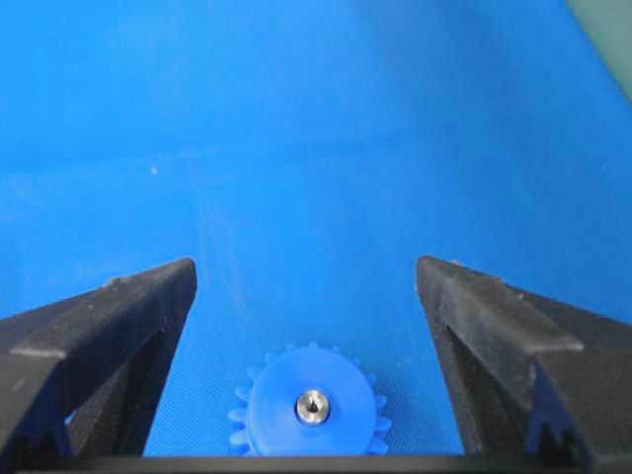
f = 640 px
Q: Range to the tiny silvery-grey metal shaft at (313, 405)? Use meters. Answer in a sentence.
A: The tiny silvery-grey metal shaft at (313, 405) has a depth from the camera of 0.238 m.
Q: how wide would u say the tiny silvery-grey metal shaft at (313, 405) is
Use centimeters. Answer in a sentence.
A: The tiny silvery-grey metal shaft at (313, 405) is approximately 1.4 cm in width.
